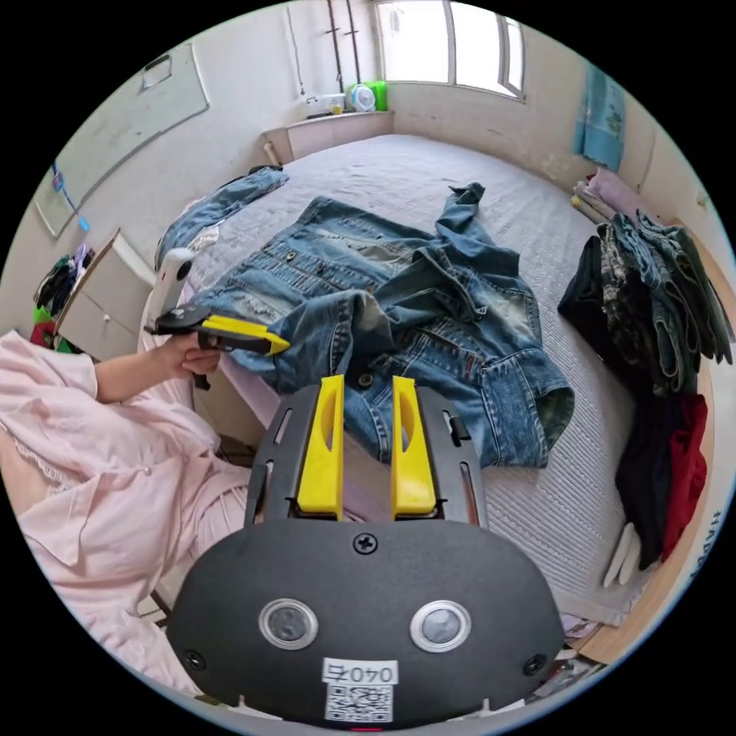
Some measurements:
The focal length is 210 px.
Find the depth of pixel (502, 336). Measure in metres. around 0.348 metres
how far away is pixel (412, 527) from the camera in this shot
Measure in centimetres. around 4.7 centimetres
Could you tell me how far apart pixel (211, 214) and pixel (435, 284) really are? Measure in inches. around 39.3 inches
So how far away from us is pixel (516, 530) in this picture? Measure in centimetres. around 24.1 centimetres
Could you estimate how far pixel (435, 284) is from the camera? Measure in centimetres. around 36.4 centimetres
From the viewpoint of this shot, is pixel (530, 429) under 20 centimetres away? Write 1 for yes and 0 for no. 0
